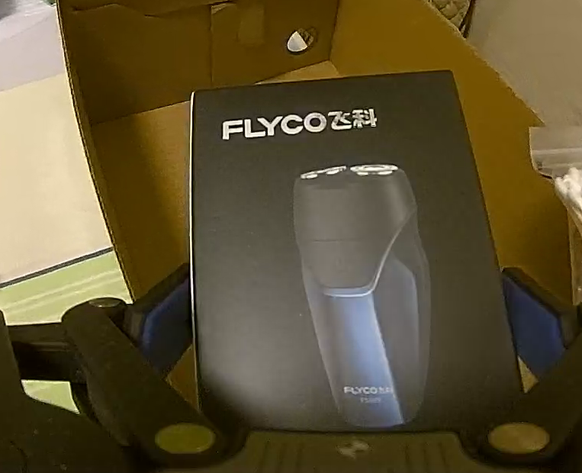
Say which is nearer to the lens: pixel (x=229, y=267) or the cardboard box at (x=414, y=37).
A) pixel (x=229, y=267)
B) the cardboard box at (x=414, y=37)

A) pixel (x=229, y=267)

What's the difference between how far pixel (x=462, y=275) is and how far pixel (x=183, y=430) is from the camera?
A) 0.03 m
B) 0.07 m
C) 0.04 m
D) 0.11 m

B) 0.07 m

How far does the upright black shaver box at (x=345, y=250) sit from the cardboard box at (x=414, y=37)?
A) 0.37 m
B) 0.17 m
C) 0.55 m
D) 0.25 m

D) 0.25 m

